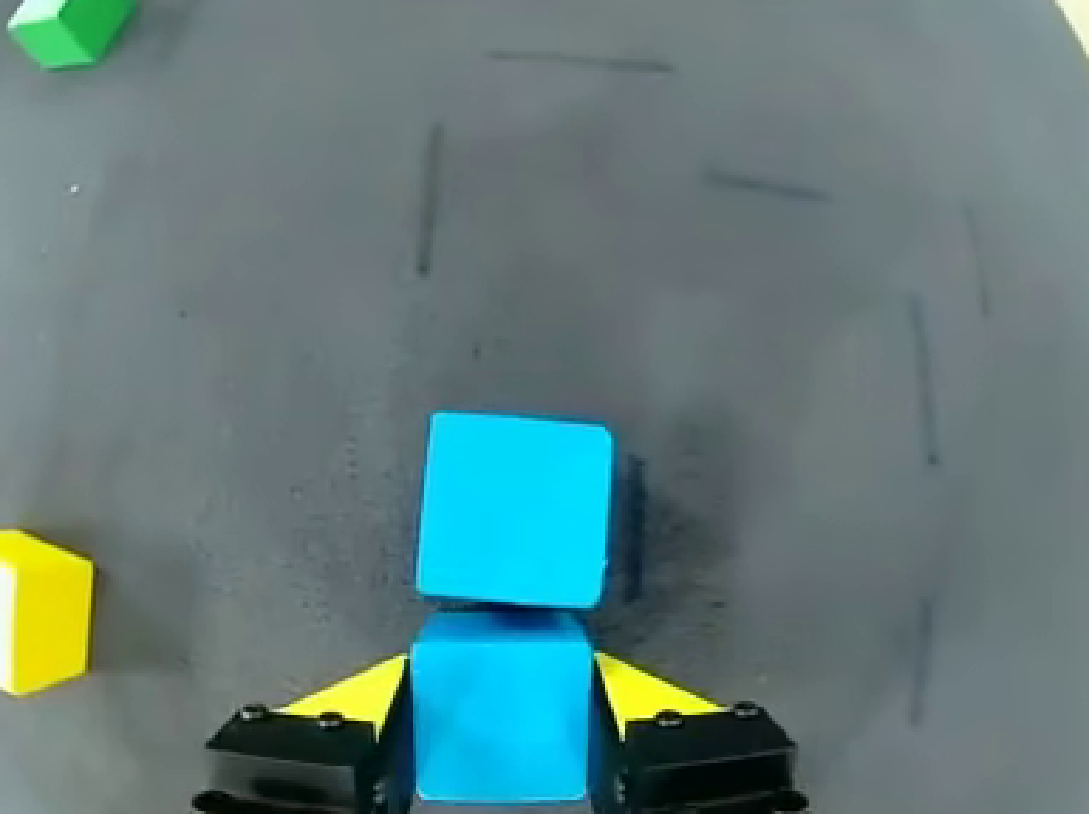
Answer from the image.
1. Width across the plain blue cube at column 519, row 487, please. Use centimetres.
roughly 3.0 cm
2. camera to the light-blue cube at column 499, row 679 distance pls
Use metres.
Maybe 0.089 m.
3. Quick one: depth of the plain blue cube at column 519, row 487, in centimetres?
9.3 cm.
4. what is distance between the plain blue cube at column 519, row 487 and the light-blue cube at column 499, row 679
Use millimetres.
Just about 31 mm.
